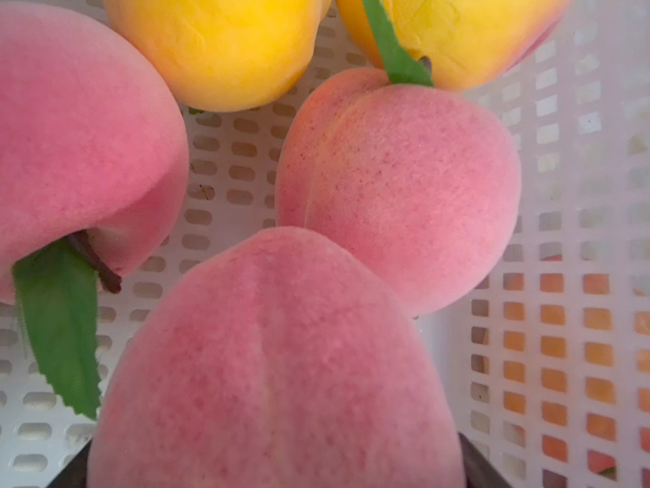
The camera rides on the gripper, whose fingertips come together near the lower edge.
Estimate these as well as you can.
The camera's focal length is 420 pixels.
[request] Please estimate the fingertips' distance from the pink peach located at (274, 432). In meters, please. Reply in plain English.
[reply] Looks like 0.038 m.
